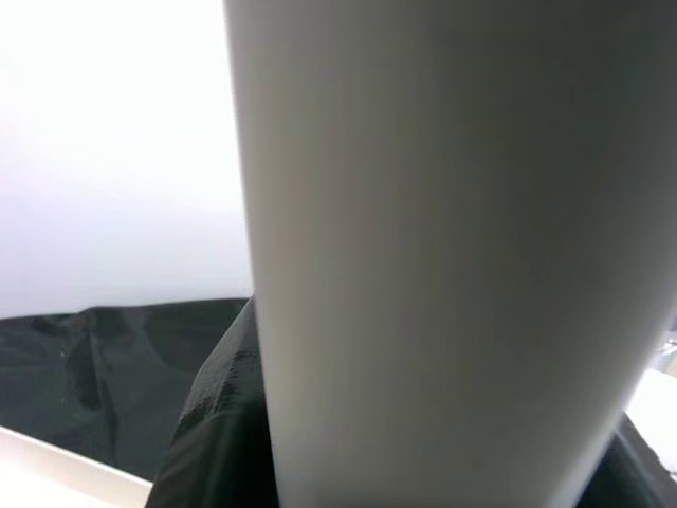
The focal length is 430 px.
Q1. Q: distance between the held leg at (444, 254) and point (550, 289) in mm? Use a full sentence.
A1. The vector from the held leg at (444, 254) to point (550, 289) has a length of 14 millimetres.

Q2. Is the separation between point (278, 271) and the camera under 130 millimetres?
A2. Yes

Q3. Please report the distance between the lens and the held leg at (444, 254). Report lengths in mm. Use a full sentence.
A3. The held leg at (444, 254) sits 49 millimetres from the camera.

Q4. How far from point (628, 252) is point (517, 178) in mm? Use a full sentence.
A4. As the crow flies, point (517, 178) to point (628, 252) is 18 millimetres.

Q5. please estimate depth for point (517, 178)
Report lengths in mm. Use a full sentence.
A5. The estimated depth of point (517, 178) from the camera is 46 millimetres.

